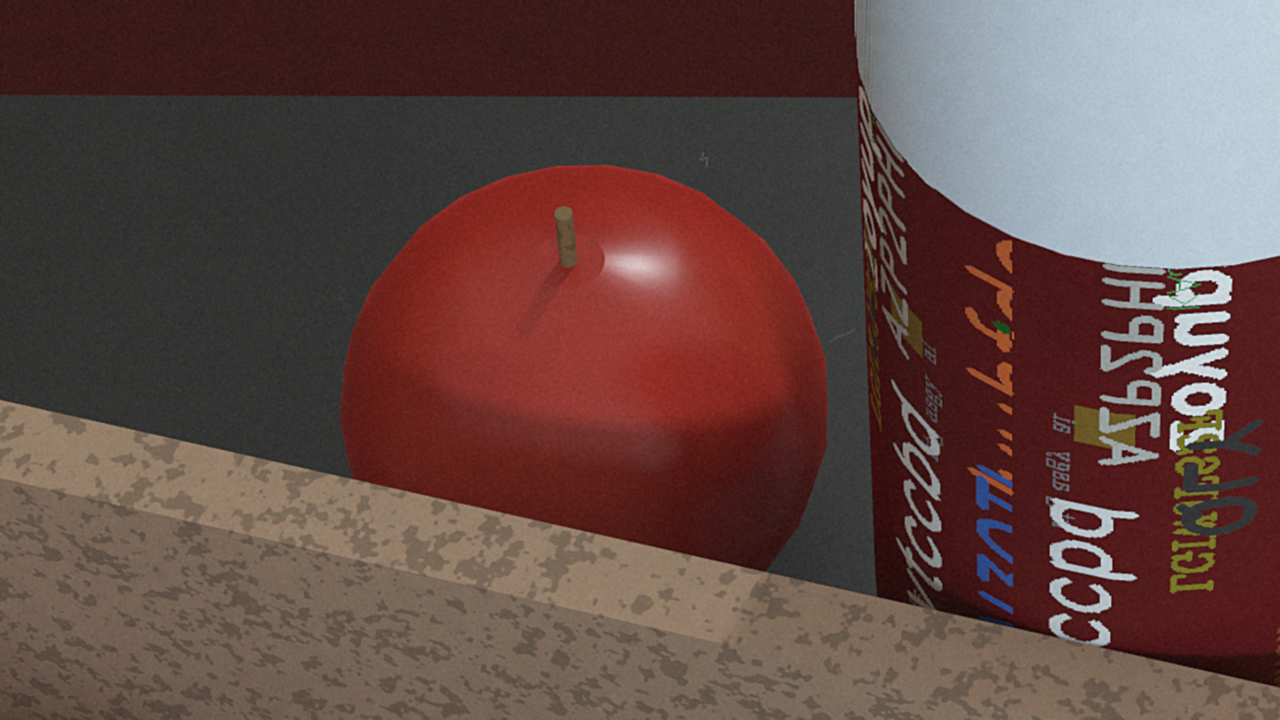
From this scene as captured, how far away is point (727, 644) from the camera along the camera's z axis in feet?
2.020

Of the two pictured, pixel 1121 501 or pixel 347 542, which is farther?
pixel 347 542

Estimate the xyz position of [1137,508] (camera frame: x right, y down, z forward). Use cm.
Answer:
(6.1, 1.8, 58.9)

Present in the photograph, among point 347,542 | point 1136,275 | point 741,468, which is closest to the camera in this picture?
point 1136,275

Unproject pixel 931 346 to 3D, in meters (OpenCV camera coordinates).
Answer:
(0.036, -0.002, 0.587)

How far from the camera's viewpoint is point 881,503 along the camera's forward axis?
635 mm

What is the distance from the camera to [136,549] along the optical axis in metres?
0.643

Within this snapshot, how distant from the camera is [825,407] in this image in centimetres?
68.9

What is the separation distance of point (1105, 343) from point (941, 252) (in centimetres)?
2.3

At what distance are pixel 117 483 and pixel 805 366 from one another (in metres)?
0.104

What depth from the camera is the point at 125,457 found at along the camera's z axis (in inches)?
25.26

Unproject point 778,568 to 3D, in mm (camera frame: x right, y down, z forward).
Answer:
(21, 31, 717)

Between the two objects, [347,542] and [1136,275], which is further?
[347,542]

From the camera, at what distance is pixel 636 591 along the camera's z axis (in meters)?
0.622

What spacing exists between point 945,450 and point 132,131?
8.78 inches

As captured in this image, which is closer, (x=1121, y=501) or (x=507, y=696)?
(x=1121, y=501)

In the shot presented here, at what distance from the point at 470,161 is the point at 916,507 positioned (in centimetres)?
17.5

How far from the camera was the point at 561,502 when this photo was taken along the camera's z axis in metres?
0.664

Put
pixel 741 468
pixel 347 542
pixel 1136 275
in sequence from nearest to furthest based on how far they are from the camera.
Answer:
1. pixel 1136 275
2. pixel 347 542
3. pixel 741 468

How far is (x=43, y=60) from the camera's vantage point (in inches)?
46.35

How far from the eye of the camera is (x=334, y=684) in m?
0.654

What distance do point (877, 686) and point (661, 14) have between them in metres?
0.554
